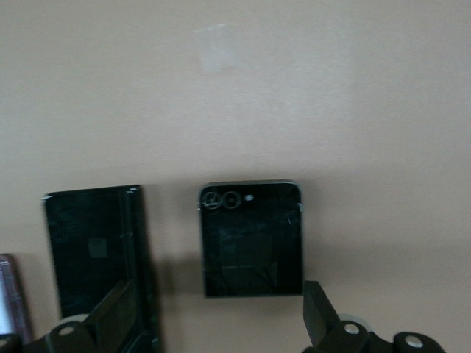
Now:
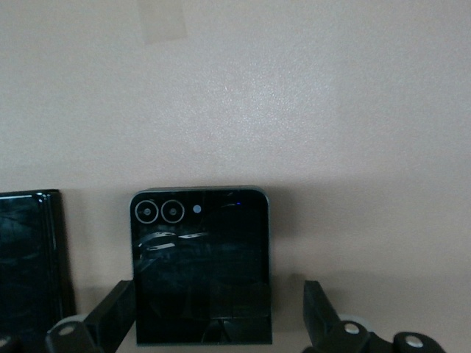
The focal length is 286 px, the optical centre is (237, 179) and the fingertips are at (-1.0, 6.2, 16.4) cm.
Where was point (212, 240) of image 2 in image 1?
[260, 220]
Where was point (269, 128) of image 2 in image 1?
[300, 135]
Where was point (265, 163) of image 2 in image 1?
[297, 162]
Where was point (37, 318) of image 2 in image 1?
[131, 279]
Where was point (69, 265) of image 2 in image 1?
[148, 241]
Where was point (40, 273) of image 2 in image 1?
[132, 247]
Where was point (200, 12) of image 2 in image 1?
[246, 47]
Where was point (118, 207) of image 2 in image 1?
[184, 197]
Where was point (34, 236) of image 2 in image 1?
[127, 220]
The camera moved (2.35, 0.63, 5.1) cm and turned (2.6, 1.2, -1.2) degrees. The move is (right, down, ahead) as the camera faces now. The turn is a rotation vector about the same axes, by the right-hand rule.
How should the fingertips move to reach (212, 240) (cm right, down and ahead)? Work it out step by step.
Same point in image 1: (260, 220)
Lens distortion: small
With the camera's turn undone = (260, 220) rotated by (-2.6, -1.2, 1.2) degrees = (253, 234)
Parallax in x = 253 - 212 = 41 px
Pixels from centre = 253 - 237 = 16 px
Depth = (focal length × move right - pixels from centre × move ahead) / parallax = (286 × 2.35 - 16 × 5.1) / 41 = (672.1 - 81.6) / 41 = 590.5 / 41 = 14.4 cm
Right of the camera = (x - centre x) × depth / focal length = (212 - 237) × 14.4 / 286 = -1.3 cm
Down from the camera = (y - centre y) × depth / focal length = (240 - 179) × 14.4 / 286 = 3.1 cm
Offset = (right, down, depth) - fingertips = (-1.3, 3.1, 14.4) - (-1.0, 6.2, 16.4) = (-0.3, -3.1, -2.0) cm
Between the fingers? no
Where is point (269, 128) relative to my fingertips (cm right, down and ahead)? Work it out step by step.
Same point in image 1: (300, 135)
Lens distortion: small
With the camera's turn undone = (300, 135) rotated by (-2.6, -1.2, 1.2) degrees = (294, 150)
Parallax in x = 294 - 269 = 25 px
Pixels from centre = 294 - 237 = 57 px
Depth = (focal length × move right - pixels from centre × move ahead) / parallax = (286 × 2.35 - 57 × 5.1) / 25 = (672.1 - 290.7) / 25 = 381.4 / 25 = 15.3 cm
Right of the camera = (x - centre x) × depth / focal length = (269 - 237) × 15.3 / 286 = 1.7 cm
Down from the camera = (y - centre y) × depth / focal length = (128 - 179) × 15.3 / 286 = -2.7 cm
Offset = (right, down, depth) - fingertips = (1.7, -2.7, 15.3) - (-1.0, 6.2, 16.4) = (2.7, -8.9, -1.1) cm
Between the fingers? no
